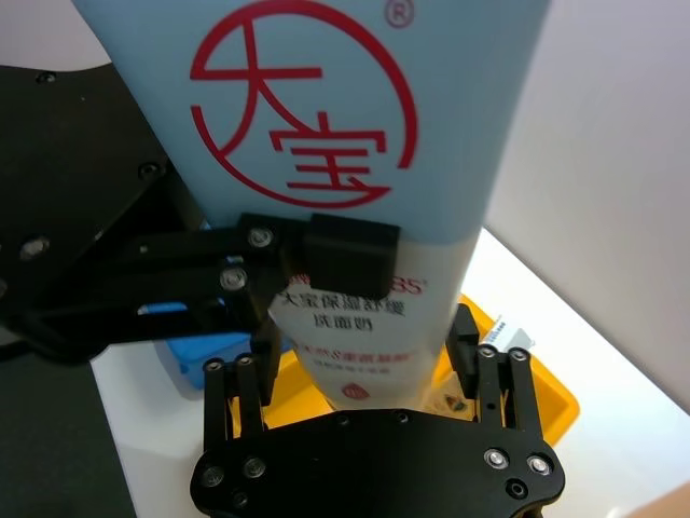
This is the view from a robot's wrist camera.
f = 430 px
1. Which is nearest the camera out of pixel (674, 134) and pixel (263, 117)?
Pixel (263, 117).
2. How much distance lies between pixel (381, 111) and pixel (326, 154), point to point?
1.4 cm.
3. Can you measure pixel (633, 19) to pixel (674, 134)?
11.0 cm.
